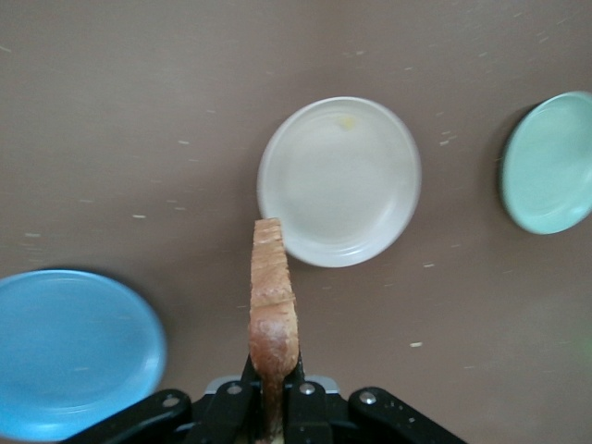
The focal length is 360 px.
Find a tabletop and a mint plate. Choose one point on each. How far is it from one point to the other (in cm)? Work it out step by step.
Tabletop: pixel (139, 119), depth ≈ 36.1 cm
Mint plate: pixel (549, 164), depth ≈ 52.3 cm
Gap in the image plane ≈ 53.2 cm
Depth gap = 52.3 − 36.1 = 16.2 cm
Distance = √(gap in the image plane² + depth gap²) = √(53.2² + 16.2²) = 55.6 cm
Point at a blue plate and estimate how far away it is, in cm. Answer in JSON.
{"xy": [73, 347], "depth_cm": 38.8}
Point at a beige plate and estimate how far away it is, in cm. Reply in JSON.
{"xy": [339, 181], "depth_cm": 42.3}
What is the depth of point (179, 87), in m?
0.365
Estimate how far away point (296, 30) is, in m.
0.385
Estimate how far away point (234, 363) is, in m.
0.457
